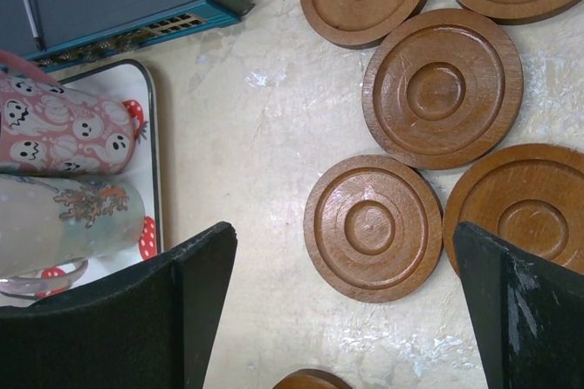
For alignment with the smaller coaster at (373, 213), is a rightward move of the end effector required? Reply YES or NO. YES
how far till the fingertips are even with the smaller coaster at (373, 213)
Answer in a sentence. In the gripper's forward direction, the gap from the tips to the smaller coaster at (373, 213) measures 81 mm.
